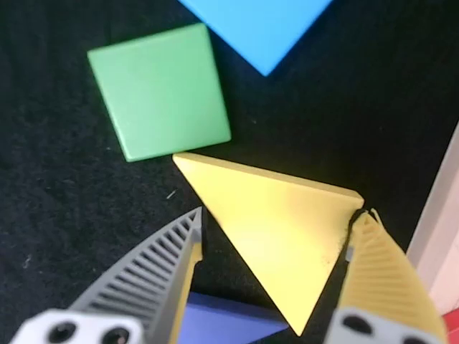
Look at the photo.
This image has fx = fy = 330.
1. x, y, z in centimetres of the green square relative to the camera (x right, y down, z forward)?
[-1.9, -2.6, 9.8]
